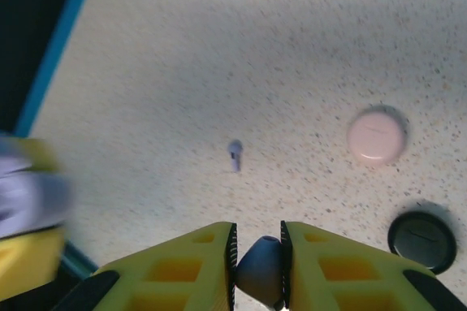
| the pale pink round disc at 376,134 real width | 4.8 cm |
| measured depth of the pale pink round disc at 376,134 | 27.9 cm |
